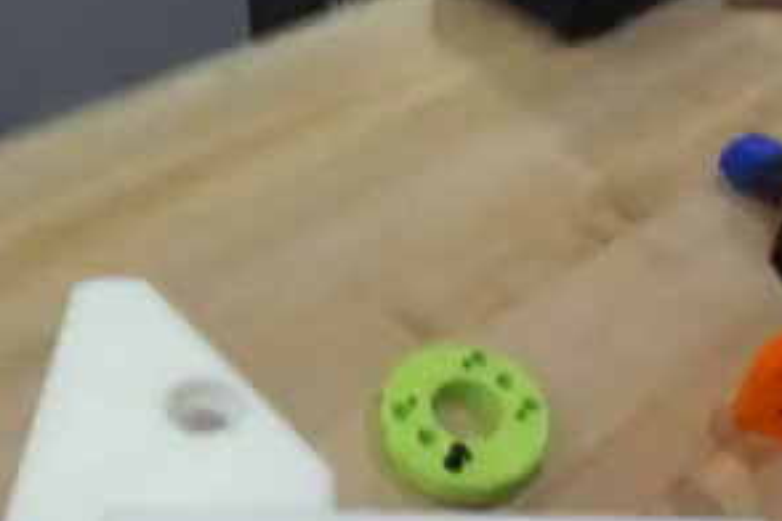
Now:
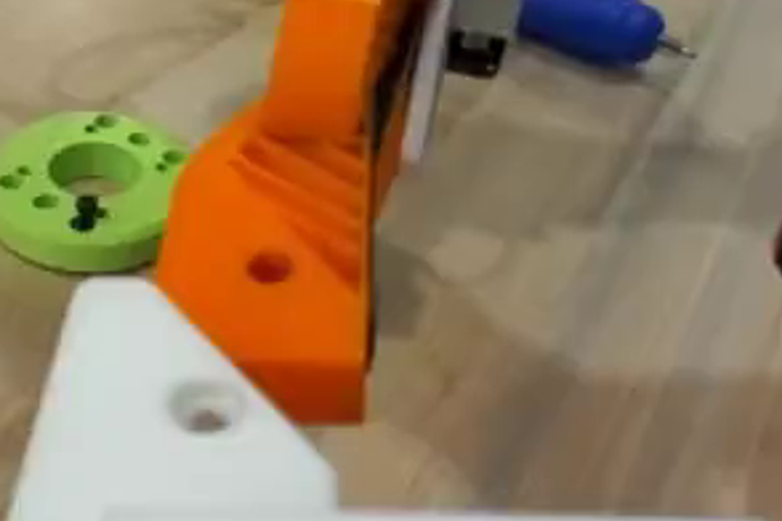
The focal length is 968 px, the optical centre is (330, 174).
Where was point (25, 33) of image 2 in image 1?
[422, 235]
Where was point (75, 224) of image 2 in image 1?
[448, 464]
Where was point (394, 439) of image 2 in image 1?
out of view
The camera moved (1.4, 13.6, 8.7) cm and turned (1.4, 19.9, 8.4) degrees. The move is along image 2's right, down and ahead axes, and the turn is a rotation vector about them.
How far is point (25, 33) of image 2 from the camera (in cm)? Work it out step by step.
In image 1: (422, 235)
Lens distortion: small
Without the rotation = (422, 235) rotated by (-1.4, -19.9, -8.4) degrees = (91, 272)
Shift in y = 272 − 33 = 239 px
Pixels from centre = 272 − 174 = 98 px
Depth = (focal length × move down − pixels from centre × move ahead) / shift = (968 × 13.6 − 98 × 8.7) / 239 = (13164.8 − 852.6) / 239 = 12312.2 / 239 = 51.5 cm
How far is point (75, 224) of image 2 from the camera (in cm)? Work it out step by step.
In image 1: (448, 464)
Lens distortion: small
Without the rotation = (448, 464) rotated by (-1.4, -19.9, -8.4) degrees = (153, 498)
Shift in y = 498 − 224 = 274 px
Pixels from centre = 498 − 174 = 324 px
Depth = (focal length × move down − pixels from centre × move ahead) / shift = (968 × 13.6 − 324 × 8.7) / 274 = (13164.8 − 2818.8) / 274 = 10346 / 274 = 37.8 cm
